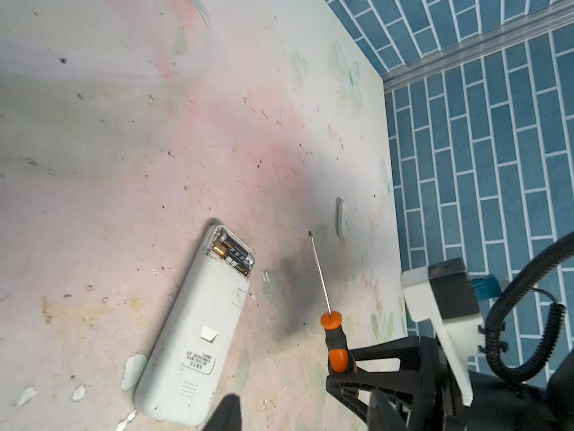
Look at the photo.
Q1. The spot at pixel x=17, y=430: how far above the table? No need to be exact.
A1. 0 centimetres

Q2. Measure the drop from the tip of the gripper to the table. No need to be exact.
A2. 15 centimetres

